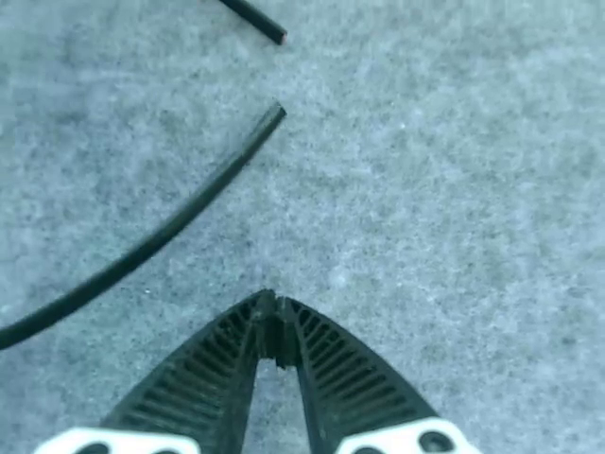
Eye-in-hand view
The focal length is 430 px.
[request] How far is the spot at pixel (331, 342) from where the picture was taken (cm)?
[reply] 10.3 cm.
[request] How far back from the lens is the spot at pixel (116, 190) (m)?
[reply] 0.140 m.
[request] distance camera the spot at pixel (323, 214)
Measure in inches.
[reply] 5.4 in.
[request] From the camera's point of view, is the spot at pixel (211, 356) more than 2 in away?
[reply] Yes.
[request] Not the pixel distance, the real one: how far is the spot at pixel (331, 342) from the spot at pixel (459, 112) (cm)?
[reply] 8.5 cm.
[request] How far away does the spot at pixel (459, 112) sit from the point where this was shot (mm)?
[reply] 138 mm.
